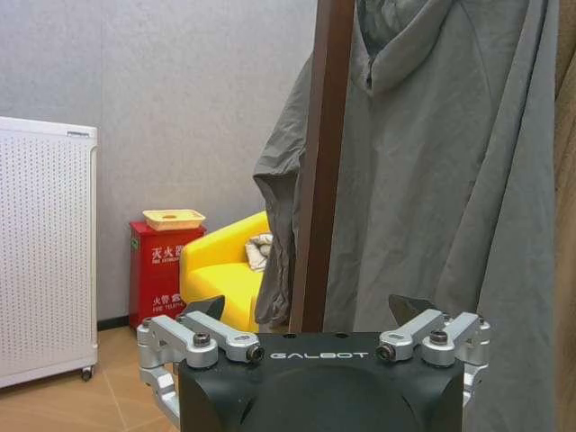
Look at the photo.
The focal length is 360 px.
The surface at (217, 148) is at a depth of 208.5 centimetres.
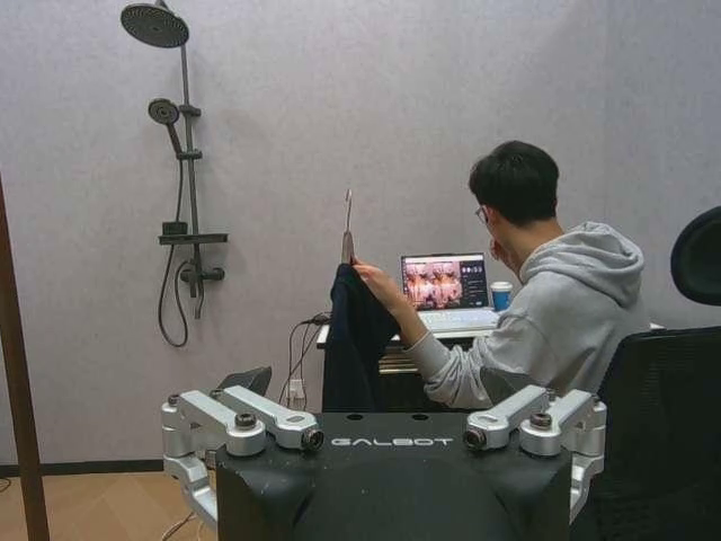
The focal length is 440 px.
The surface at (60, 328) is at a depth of 206.0 centimetres.
